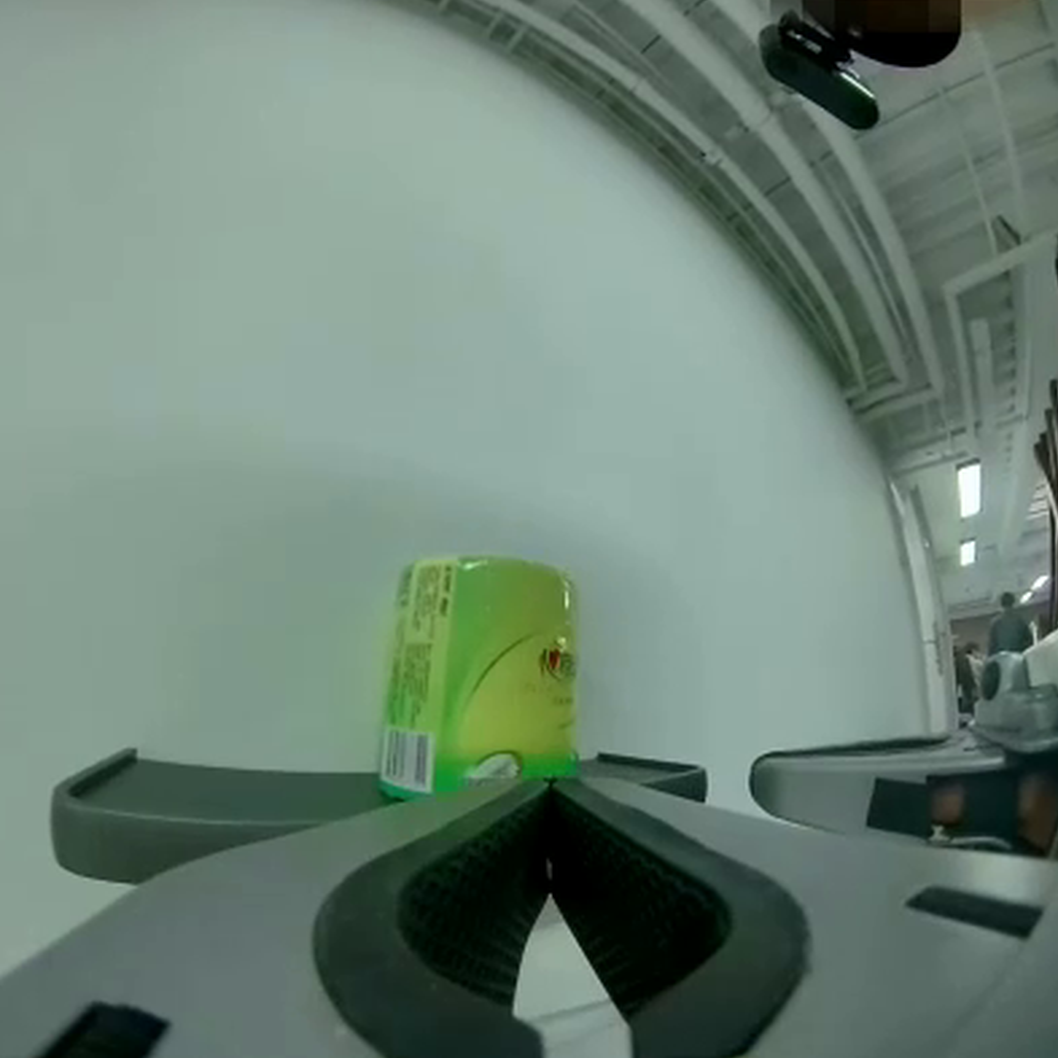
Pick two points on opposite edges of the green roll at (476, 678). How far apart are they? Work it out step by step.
Real span ≈ 8.5 cm
Edges: (386, 678), (574, 678)
Span in pixels = 574 - 386 = 188 px
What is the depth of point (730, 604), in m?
0.448
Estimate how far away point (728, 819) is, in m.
0.072
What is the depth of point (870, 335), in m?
1.470
